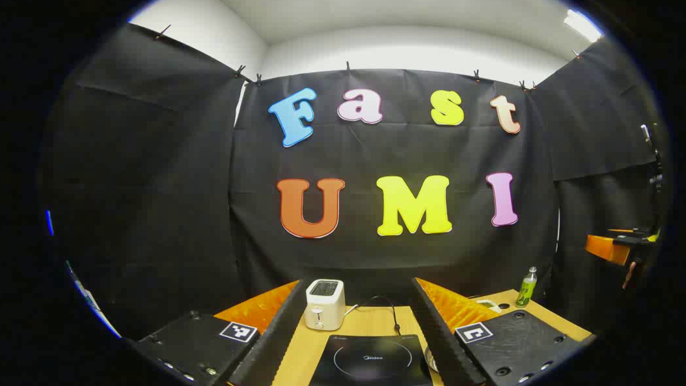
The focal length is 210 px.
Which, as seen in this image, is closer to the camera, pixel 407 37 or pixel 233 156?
pixel 233 156

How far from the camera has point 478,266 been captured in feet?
2.466

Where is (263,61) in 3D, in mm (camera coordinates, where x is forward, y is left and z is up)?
(1671, 897, 1571)

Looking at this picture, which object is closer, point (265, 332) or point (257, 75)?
point (265, 332)

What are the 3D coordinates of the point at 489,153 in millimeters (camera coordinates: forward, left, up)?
(840, -729, 226)

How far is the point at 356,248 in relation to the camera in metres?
0.860

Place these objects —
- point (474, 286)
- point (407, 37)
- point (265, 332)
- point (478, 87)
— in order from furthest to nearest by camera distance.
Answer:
point (407, 37)
point (478, 87)
point (474, 286)
point (265, 332)

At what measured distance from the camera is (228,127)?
3.035 feet

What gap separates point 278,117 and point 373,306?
1.147 metres

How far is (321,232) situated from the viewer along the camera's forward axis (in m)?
0.879

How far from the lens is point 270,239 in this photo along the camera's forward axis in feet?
2.881

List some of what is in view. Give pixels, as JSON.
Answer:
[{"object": "green bottle", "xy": [527, 287]}, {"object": "cooktop", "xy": [371, 368]}]

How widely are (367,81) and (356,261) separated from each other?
3.479ft

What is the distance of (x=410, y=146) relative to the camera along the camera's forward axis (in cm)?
91.2

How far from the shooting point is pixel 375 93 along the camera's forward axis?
3.196ft

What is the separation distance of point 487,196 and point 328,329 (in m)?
0.913

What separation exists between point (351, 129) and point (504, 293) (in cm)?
115.0

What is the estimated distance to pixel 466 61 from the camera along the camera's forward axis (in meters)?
1.024
